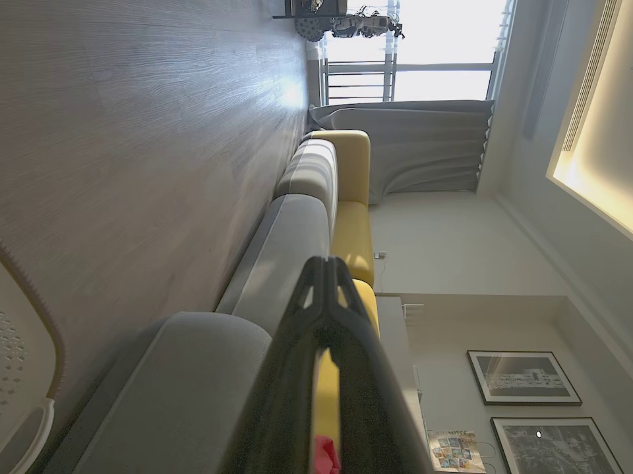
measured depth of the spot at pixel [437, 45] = 10.9 feet.
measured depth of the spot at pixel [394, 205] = 12.0 feet.
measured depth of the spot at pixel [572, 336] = 7.6 feet.
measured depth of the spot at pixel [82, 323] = 2.0 feet.
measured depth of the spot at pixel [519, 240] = 10.0 feet.
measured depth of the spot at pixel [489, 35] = 10.7 feet.
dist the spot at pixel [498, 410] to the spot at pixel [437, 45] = 11.3 feet.
